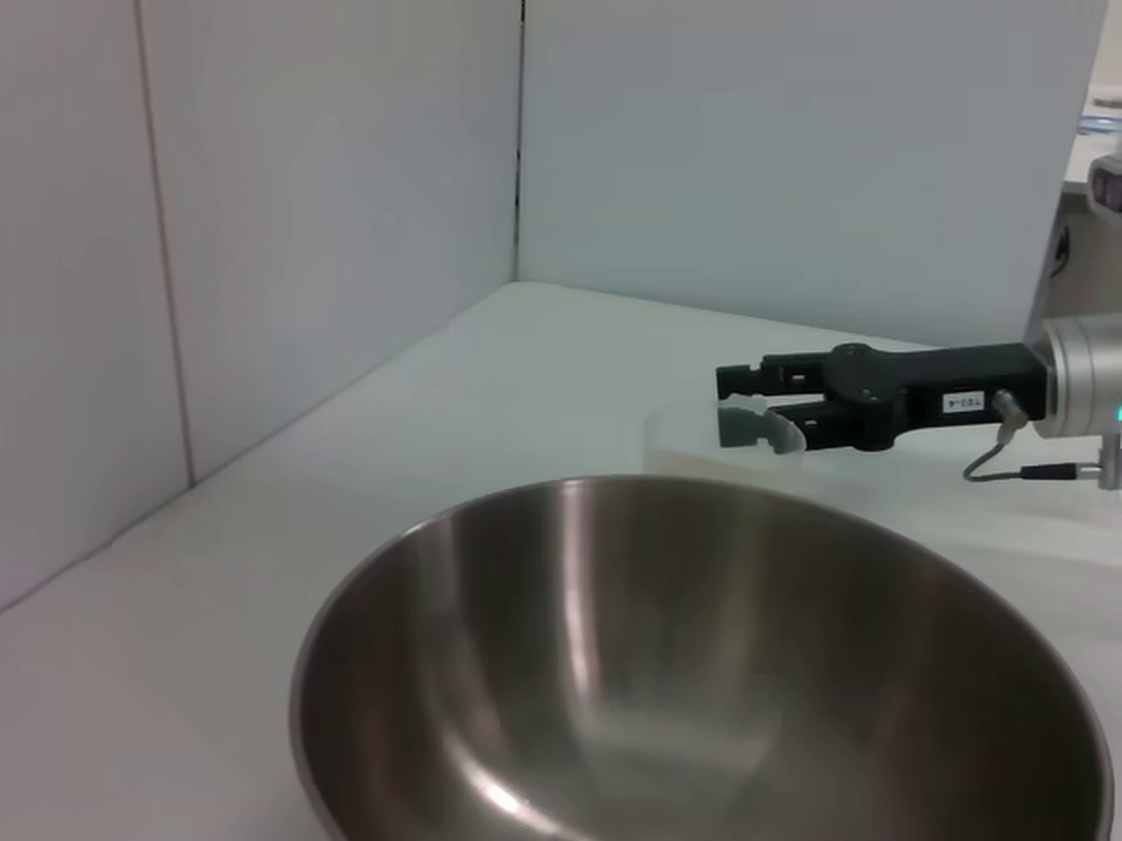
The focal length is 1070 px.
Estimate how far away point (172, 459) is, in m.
0.55
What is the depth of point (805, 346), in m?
0.79
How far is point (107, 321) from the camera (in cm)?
48.7
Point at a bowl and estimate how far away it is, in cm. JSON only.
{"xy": [628, 657], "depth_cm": 40.5}
